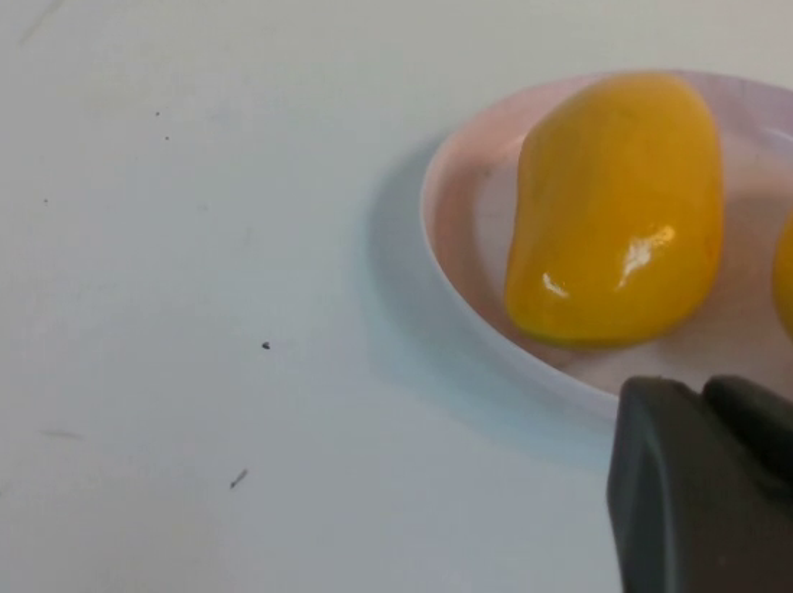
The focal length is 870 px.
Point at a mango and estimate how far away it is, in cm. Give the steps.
Position in the image: (618, 218)
Endpoints: (517, 201), (720, 218)
Span in the image = sqrt((720 - 517)**2 + (218 - 201)**2) = 204 px
True span ~ 6.0 cm
Distance from the camera = focal length * true span / span in the image = 870 * 6.0 / 204 = 25.6 cm
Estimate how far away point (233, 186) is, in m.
0.347
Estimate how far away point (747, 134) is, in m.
0.356
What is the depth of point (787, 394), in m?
0.265
